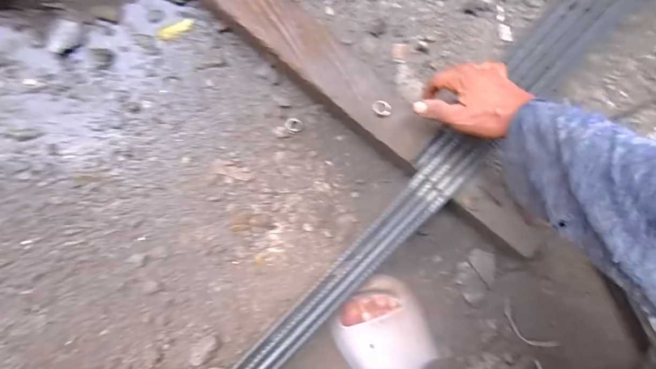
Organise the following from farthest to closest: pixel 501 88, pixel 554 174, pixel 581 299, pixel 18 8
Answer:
pixel 581 299 > pixel 18 8 > pixel 501 88 > pixel 554 174

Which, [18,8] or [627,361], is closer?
[18,8]

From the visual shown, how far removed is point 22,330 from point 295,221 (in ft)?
1.262

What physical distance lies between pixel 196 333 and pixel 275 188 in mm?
227

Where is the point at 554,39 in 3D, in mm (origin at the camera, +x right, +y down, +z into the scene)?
(338, -216, 507)

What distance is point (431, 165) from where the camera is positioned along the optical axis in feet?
1.516

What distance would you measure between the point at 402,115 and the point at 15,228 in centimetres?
54.0

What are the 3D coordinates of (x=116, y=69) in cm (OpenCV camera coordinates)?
(-30.2, -16.4, 48.4)

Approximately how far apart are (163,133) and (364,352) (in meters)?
0.411

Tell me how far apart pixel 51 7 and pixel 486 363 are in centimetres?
79.8

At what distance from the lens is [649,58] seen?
1.953 feet

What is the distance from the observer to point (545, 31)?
52.2 centimetres

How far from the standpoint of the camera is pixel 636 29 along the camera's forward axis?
0.591 m

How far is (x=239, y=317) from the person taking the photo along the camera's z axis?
479 mm

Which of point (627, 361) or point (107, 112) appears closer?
point (107, 112)

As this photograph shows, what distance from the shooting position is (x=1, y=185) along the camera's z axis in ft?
1.483

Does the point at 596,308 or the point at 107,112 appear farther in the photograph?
the point at 596,308

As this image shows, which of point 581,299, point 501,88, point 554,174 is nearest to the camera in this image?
point 554,174

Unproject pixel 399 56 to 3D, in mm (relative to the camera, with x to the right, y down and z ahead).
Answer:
(114, -204, 540)

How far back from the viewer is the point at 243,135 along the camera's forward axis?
50.4cm

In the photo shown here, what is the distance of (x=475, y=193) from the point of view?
475mm

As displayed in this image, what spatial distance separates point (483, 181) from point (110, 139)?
528 mm

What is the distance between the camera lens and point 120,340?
46.3cm
